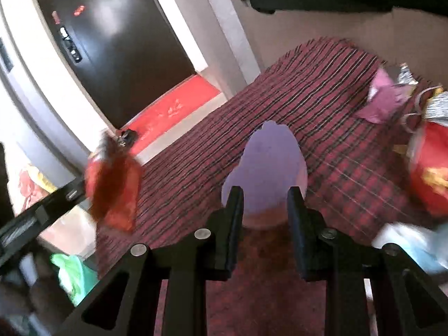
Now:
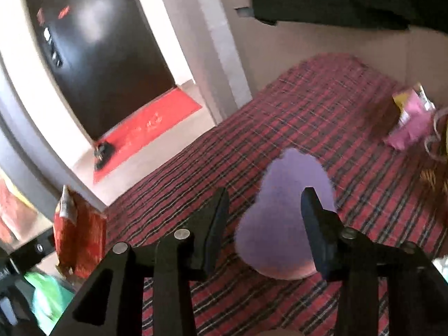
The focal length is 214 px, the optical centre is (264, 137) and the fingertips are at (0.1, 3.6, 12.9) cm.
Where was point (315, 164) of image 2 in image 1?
[289, 133]
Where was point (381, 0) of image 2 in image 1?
out of view
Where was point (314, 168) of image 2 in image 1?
[285, 137]
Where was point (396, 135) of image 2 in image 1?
[369, 109]
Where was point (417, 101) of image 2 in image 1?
[384, 76]
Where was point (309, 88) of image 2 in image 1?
[301, 70]
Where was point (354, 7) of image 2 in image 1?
out of view
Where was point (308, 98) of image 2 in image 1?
[299, 79]
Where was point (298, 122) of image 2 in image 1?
[288, 100]
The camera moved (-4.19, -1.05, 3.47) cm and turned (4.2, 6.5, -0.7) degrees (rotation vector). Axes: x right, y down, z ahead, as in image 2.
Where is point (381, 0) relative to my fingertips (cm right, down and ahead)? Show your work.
In image 1: out of view, so can't triangulate
Depth by eye ≈ 19.8 cm
Right of the camera ≈ 14.8 cm
Down from the camera ≈ -17.4 cm
Offset = (right, down, depth) − fingertips = (14.8, -17.4, 19.8) − (0.1, 3.6, 12.9) = (14.7, -21.0, 6.9) cm
Between the fingers? no
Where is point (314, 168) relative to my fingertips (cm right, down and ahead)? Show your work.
In image 1: (285, 137)
Lens distortion: small
Corrected for the turn = (285, 137) rotated by (-4.2, -6.5, 0.7) degrees = (261, 153)
Disparity in x = 261 − 314 = -53 px
Pixels from centre = 261 − 264 = -3 px
Depth = (focal length × move right − pixels from centre × move ahead) ÷ disparity = (214 × (-4.19) − (-3) × 3.47) ÷ (-53) = (-896.66 − (-10.41)) ÷ (-53) = -886.25 ÷ (-53) = 16.7 cm
Right of the camera = (x − centre x) × depth ÷ focal length = (314 − 264) × 16.7 ÷ 214 = 3.9 cm
Down from the camera = (y − centre y) × depth ÷ focal length = (168 − 137) × 16.7 ÷ 214 = 2.4 cm
Offset = (right, down, depth) − fingertips = (3.9, 2.4, 16.7) − (0.1, 3.6, 12.9) = (3.8, -1.2, 3.8) cm
Between the fingers? no
